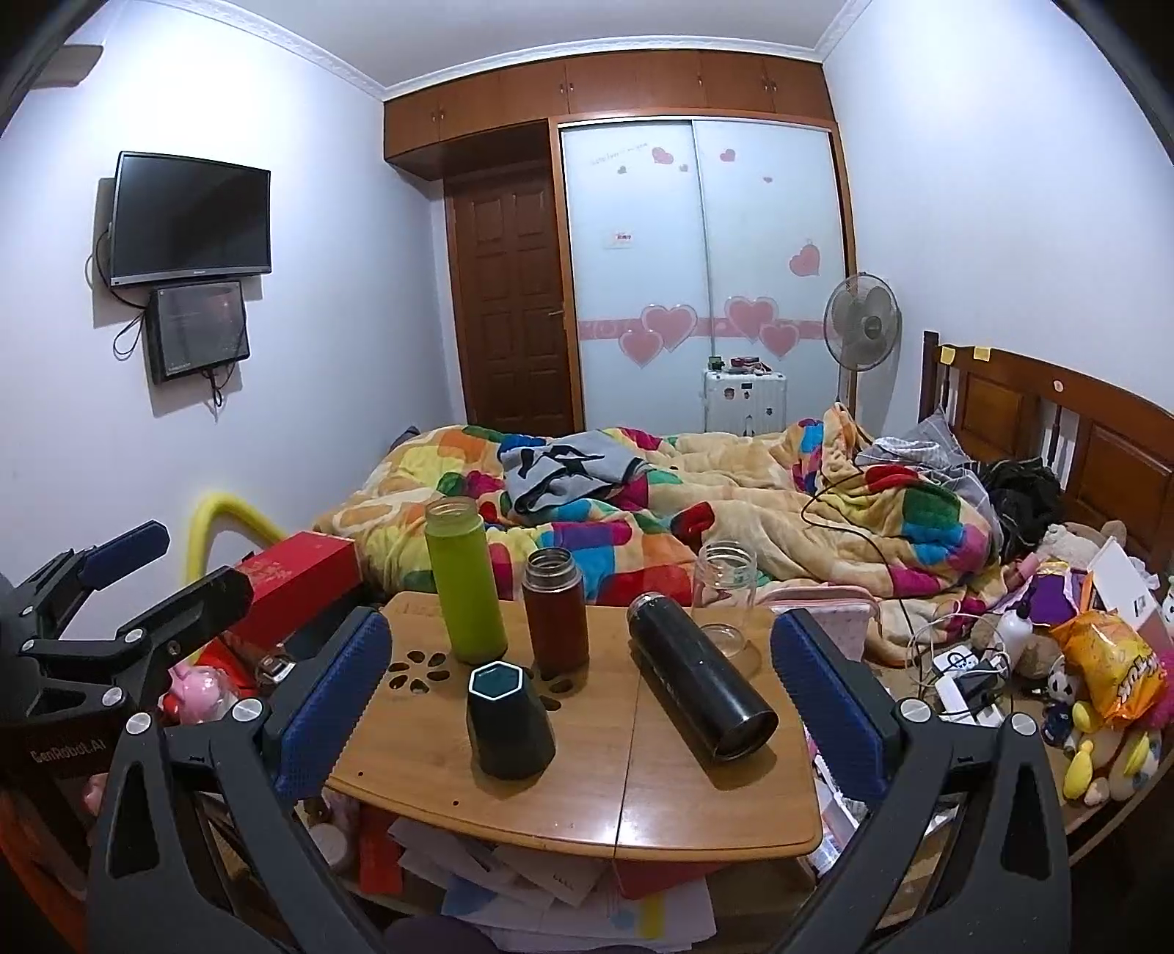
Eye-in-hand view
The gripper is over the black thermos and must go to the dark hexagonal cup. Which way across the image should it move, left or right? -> Left
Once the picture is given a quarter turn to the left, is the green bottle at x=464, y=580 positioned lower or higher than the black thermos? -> Lower
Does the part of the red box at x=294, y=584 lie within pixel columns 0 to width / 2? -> Yes
